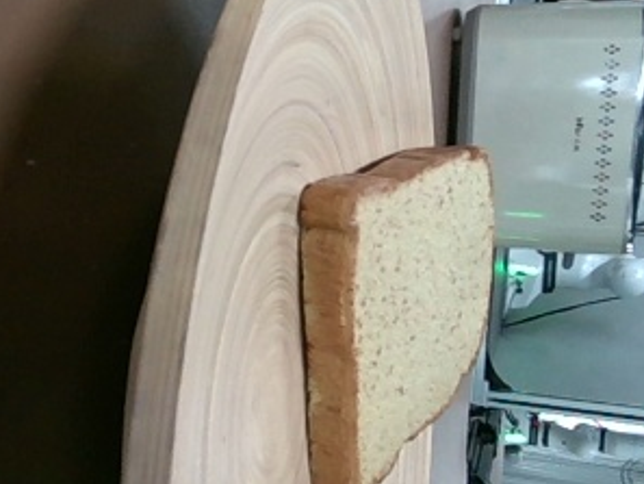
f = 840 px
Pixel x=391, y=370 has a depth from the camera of 25.1 centimeters.
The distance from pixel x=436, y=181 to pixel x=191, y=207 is 16.0 centimeters.
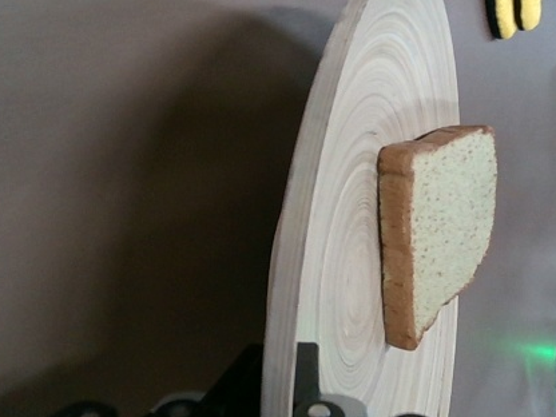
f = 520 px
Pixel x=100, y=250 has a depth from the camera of 17.4 centimeters.
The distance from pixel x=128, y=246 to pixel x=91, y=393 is 4.9 centimeters.
